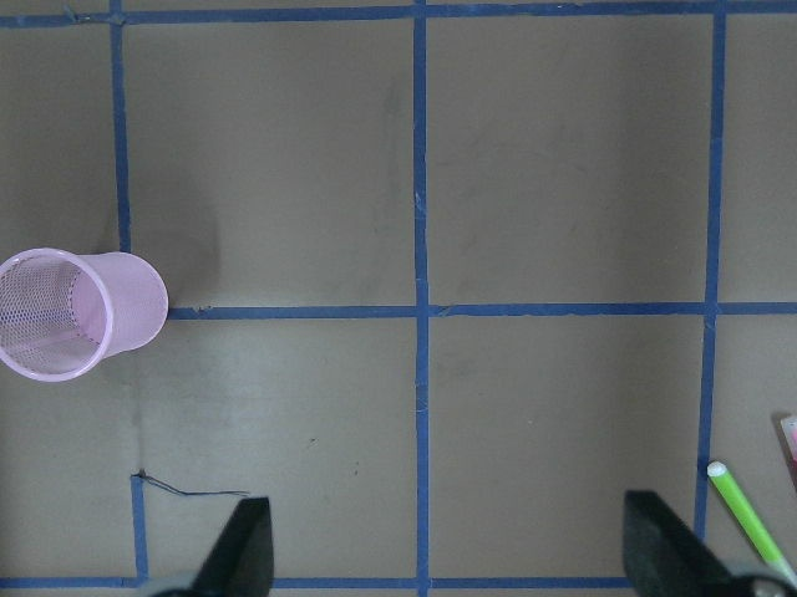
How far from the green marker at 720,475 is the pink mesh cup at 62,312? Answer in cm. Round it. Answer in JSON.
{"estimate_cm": 55}
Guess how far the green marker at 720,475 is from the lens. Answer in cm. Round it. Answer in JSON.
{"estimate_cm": 48}
